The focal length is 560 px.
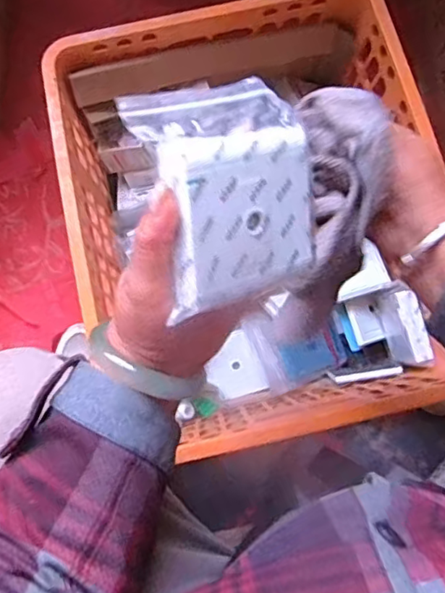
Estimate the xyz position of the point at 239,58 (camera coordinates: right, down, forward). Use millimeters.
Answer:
(22, -316, 706)

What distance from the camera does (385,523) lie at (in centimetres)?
32.6

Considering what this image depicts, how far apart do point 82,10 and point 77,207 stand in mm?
516

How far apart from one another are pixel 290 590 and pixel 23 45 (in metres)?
0.868

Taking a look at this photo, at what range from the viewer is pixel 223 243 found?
293 millimetres

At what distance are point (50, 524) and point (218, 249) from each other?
17.0 cm

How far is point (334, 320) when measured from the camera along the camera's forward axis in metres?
0.799

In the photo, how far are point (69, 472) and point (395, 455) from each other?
0.624 meters

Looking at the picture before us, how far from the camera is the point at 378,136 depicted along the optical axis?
1.148ft

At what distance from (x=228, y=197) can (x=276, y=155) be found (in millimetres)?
39

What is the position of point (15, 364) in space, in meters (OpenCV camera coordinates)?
(-0.146, 0.044, 0.398)

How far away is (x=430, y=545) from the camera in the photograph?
1.015 feet

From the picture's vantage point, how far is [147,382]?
12.98 inches

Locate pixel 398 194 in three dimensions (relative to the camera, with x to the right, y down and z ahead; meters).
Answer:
(0.114, -0.070, 0.369)

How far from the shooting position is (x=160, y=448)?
1.117 ft

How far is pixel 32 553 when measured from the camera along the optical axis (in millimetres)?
307

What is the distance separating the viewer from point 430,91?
2.914 ft
